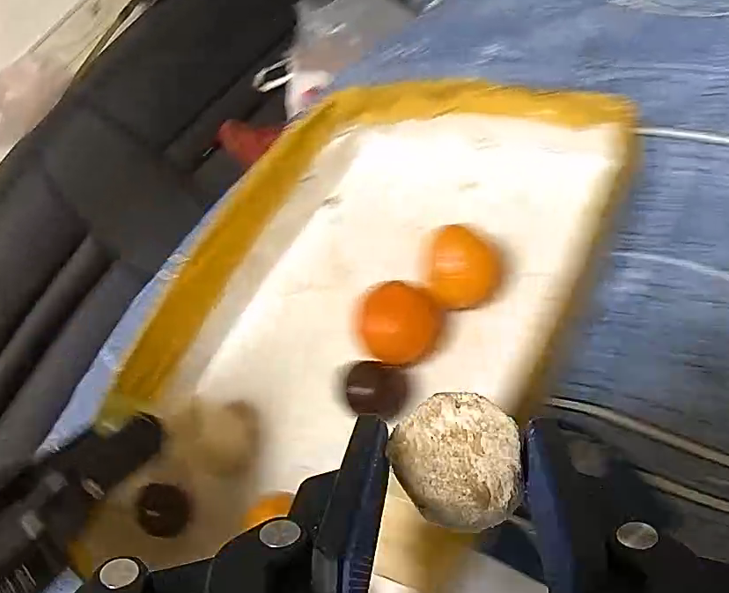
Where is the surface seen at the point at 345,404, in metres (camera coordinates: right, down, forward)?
(-0.008, 0.043, 0.212)

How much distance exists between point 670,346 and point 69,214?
99.9 cm

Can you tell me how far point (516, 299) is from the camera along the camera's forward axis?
0.220m

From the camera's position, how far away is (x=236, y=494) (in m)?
0.235

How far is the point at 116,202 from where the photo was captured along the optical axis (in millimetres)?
916

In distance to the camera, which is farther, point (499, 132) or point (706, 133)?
point (499, 132)

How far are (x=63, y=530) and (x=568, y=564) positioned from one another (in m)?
0.145

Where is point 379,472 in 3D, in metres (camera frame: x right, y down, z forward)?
(0.002, 0.035, 0.104)

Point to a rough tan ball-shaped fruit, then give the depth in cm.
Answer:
(457, 460), 11.0 cm

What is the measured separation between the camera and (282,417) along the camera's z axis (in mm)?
248

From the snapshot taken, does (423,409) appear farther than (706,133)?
No

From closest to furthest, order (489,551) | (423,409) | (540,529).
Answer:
(540,529), (423,409), (489,551)

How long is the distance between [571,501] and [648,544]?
1.7 centimetres

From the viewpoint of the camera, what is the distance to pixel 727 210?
186mm

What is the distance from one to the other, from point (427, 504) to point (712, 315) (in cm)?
13.1

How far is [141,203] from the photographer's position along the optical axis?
3.047 ft

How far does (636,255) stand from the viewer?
199 millimetres

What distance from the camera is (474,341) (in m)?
0.219
